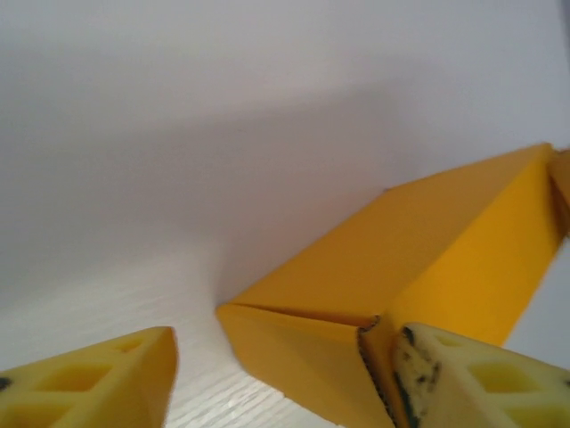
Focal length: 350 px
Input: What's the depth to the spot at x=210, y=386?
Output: 166 millimeters
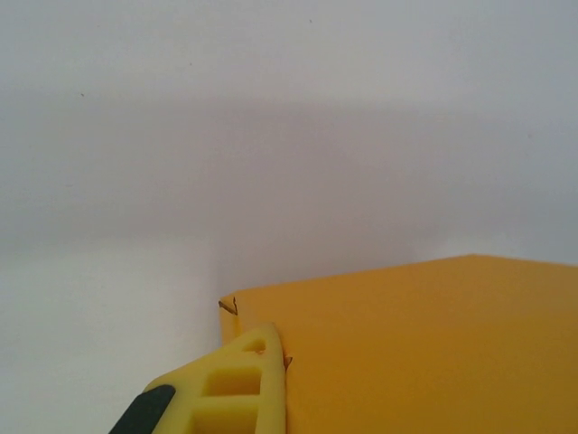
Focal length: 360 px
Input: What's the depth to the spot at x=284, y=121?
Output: 277 millimeters
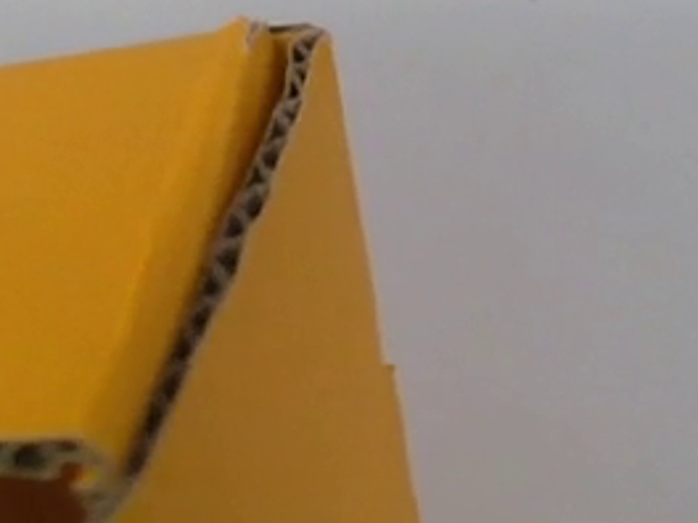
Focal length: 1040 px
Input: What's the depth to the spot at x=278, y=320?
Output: 75 millimeters
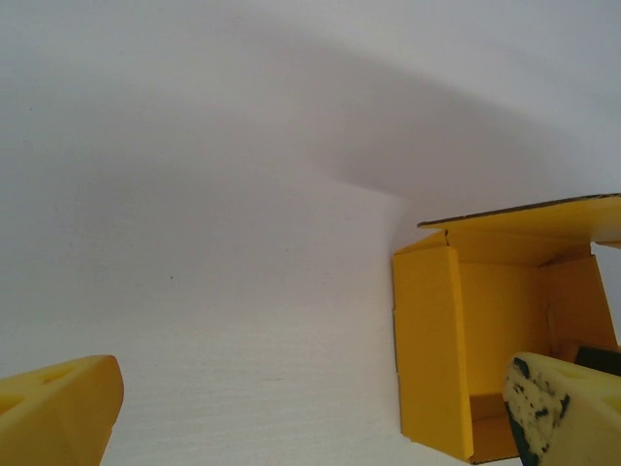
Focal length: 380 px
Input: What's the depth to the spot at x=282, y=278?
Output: 193 millimeters
